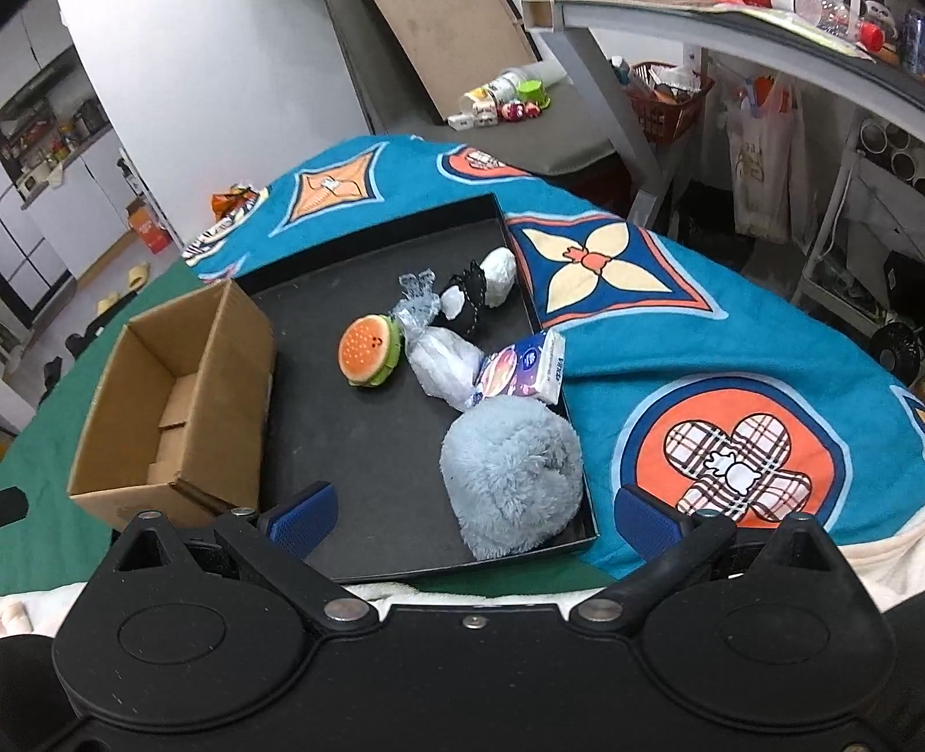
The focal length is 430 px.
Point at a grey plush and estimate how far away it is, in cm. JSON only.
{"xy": [509, 458], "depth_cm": 21.8}
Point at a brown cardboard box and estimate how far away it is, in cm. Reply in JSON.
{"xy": [171, 437], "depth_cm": 36.2}
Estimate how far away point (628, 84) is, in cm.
45.9
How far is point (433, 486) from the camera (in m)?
0.302
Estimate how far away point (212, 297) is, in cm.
34.4
